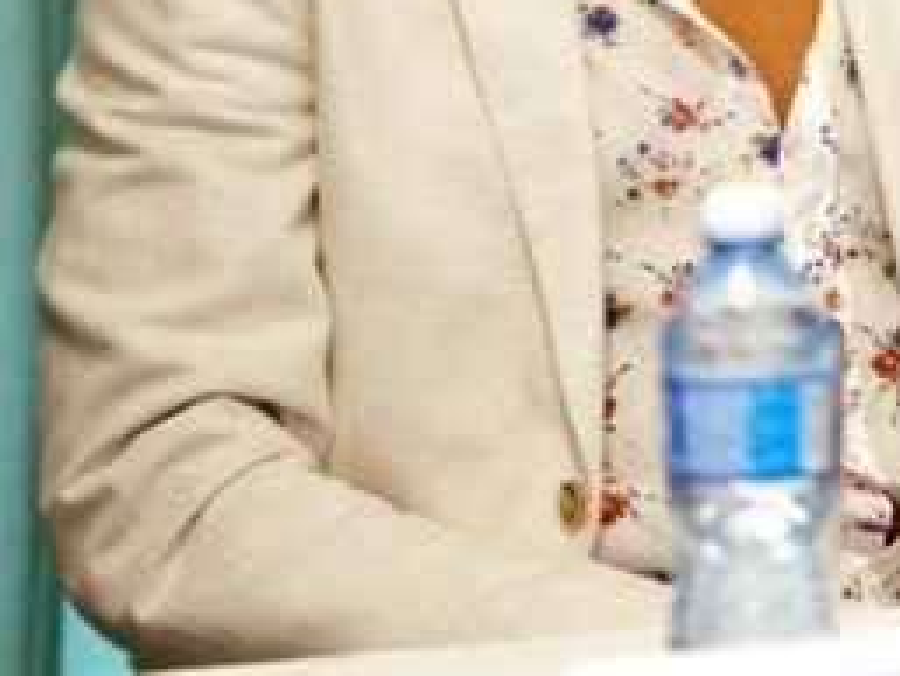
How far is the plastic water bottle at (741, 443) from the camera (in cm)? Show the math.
Edge pixels: (752, 182), (750, 644)
Real size ≈ 18.3 cm
Size in the image = √((752 - 750)² + (644 - 182)²) = 462 px
Focal length ≈ 9200 px
Distance from the camera = focal length × real size / size in the image = 9200 × 18.3 / 462 = 364.4 cm
